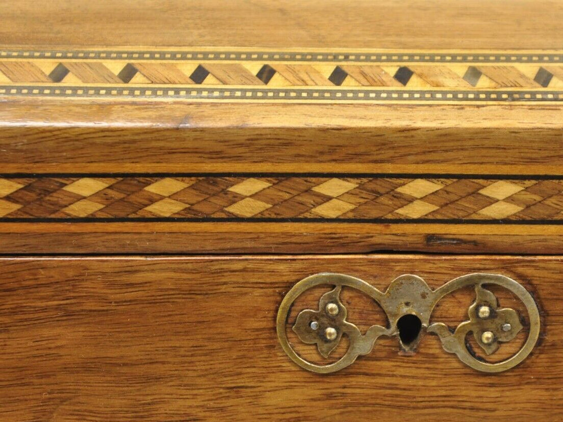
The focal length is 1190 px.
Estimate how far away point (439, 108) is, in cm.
28.6
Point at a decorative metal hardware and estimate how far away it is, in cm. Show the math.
Pixel: (416, 310)
Edge pixels: (276, 319), (539, 319)
Size in the image = 539 − 276 = 263 px
Physical size ≈ 6.5 cm
Depth = focal length × physical size ÷ size in the image = 1190 × 6.5 ÷ 263 = 29.4 cm
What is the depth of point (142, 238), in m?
0.292
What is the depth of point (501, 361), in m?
0.299
